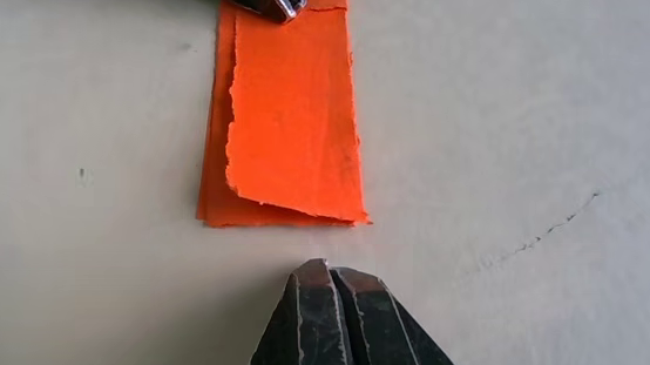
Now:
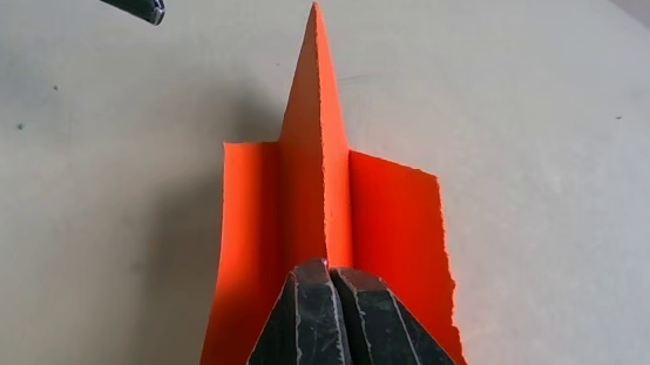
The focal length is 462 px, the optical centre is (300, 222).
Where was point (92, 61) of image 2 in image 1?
out of view
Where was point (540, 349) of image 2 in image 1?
[581, 112]
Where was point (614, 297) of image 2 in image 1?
out of view
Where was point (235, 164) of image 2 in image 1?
moved
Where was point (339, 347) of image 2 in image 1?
on the gripper
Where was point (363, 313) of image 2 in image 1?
on the gripper
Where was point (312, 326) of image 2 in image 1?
on the gripper
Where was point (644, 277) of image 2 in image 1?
out of view
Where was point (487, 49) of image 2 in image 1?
out of view
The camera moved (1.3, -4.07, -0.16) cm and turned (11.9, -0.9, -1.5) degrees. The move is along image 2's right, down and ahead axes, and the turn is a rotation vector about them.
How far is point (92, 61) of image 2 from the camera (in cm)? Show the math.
In image 1: out of view, so can't triangulate
Estimated depth ≈ 19.5 cm
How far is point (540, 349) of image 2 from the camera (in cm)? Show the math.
In image 1: (581, 112)
Lens distortion: small
With the camera's turn undone = (581, 112) rotated by (-11.9, 0.9, 1.5) degrees = (585, 217)
Parallax in y = 217 - 349 = -132 px
Pixels from centre = 217 - 222 = -5 px
Depth = (focal length × move down - pixels from centre × move ahead) / parallax = (462 × (-4.07) - (-5) × (-0.16)) / (-132) = (-1880.34 - 0.8) / (-132) = -1881.14 / (-132) = 14.3 cm
